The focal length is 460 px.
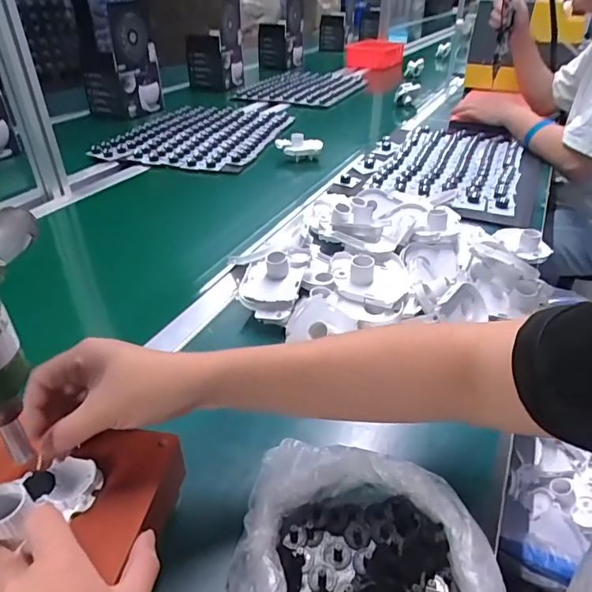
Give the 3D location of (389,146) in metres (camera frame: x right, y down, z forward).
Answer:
(0.211, -0.337, 1.043)

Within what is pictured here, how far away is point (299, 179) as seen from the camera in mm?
999

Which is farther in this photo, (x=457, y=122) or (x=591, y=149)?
(x=457, y=122)

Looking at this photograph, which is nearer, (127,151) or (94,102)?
(127,151)

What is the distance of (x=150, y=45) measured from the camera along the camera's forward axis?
1213 mm

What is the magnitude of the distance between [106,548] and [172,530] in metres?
0.08

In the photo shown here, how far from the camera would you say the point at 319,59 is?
218.3 centimetres

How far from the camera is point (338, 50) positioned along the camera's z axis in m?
2.18

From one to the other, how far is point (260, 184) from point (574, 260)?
72.5 cm

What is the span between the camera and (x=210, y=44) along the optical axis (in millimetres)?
1419

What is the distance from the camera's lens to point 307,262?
1.902 feet

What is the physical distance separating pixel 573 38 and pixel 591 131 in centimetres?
53.7

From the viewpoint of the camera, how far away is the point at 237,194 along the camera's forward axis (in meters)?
0.97

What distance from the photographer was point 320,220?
2.290 ft

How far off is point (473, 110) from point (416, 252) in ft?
2.30

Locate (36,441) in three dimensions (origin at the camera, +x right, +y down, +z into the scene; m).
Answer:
(-0.171, 0.096, 0.305)

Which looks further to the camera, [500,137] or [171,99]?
[171,99]

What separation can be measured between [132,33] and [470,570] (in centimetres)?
131.4

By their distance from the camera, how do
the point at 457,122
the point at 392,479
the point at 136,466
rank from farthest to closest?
the point at 457,122, the point at 392,479, the point at 136,466

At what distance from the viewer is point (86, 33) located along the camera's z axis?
1.10 m

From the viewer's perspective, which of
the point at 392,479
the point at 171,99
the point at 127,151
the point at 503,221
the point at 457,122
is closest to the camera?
the point at 392,479

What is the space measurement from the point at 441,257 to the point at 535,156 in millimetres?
564

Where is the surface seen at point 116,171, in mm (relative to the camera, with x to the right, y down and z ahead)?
(-368, -255, 949)
